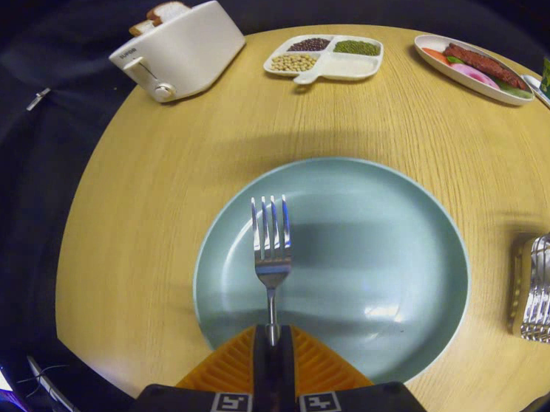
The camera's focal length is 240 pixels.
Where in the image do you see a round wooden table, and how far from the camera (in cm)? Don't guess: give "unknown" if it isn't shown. column 153, row 204, 27.4 cm
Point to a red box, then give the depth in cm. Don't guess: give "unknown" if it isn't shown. unknown
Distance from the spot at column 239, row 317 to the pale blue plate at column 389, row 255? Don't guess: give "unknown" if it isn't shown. 13.1 cm
